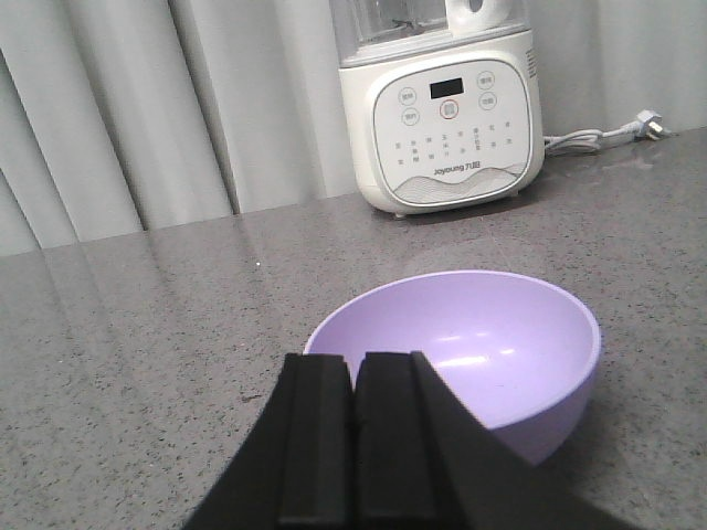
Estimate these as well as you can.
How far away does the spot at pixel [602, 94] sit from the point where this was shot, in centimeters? 69.9 centimeters, roughly.
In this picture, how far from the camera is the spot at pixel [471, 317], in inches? Approximately 12.0 inches.
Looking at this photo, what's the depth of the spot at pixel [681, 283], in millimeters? The depth is 364 millimeters.
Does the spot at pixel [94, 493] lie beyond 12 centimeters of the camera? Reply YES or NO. YES.
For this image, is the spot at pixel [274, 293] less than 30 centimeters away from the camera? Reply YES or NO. NO.
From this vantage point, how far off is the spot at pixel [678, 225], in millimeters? Looks like 446 millimeters.
